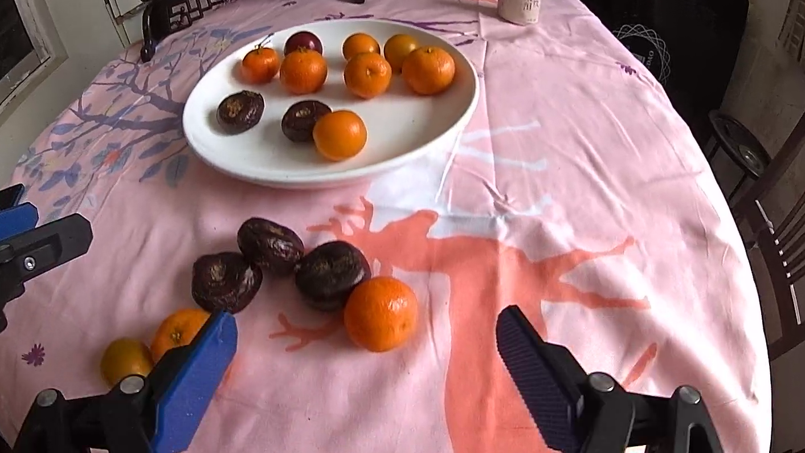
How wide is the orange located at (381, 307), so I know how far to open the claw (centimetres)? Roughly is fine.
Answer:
3 centimetres
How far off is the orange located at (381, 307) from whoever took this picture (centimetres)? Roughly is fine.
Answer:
16 centimetres
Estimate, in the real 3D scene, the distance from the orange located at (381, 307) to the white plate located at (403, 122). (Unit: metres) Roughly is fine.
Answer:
0.17 metres
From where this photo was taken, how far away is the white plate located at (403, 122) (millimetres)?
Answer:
277 millimetres
